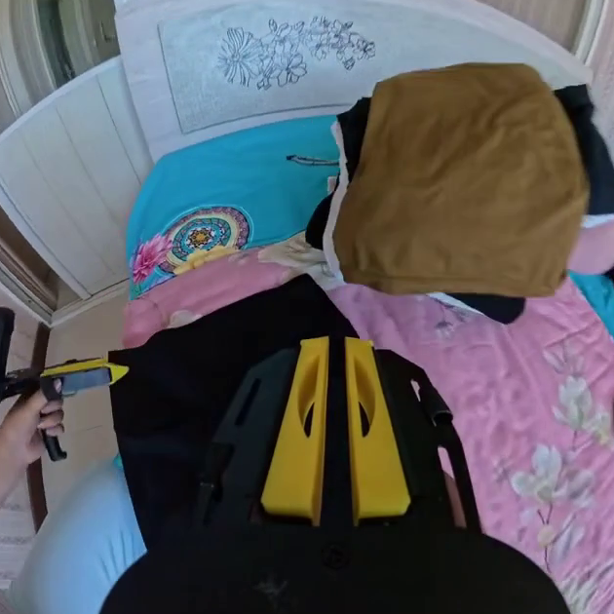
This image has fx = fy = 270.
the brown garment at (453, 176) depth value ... 22.7 centimetres
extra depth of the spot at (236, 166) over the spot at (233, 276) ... 19.5 centimetres
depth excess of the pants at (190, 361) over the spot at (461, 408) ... 5.8 centimetres
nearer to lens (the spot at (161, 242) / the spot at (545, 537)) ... the spot at (545, 537)
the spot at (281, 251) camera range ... 48.9 centimetres
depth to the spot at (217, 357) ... 37.1 centimetres
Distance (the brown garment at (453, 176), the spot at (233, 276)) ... 35.7 centimetres
